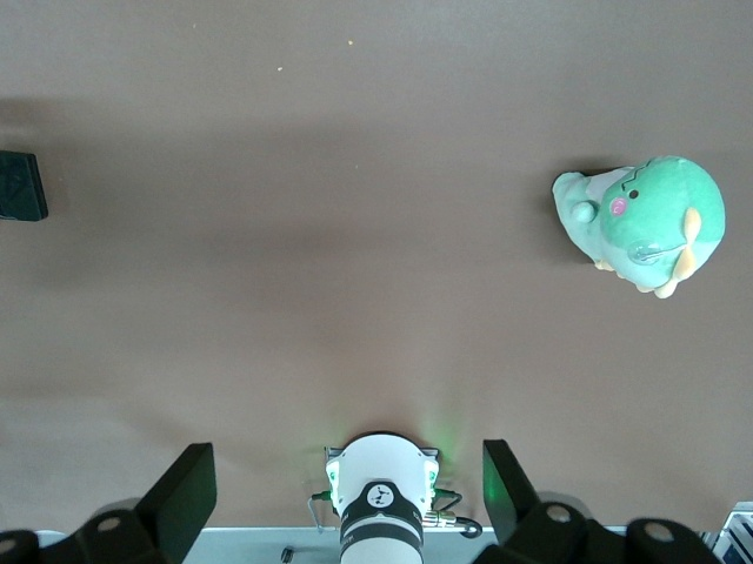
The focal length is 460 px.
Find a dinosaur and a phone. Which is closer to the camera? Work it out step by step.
Dinosaur: pixel (641, 221), depth ≈ 40.7 cm
Phone: pixel (21, 186), depth ≈ 55.2 cm
Depths: 40.7 < 55.2
Answer: dinosaur
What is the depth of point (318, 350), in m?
0.67
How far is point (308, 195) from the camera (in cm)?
56.9
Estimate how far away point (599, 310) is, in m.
0.63
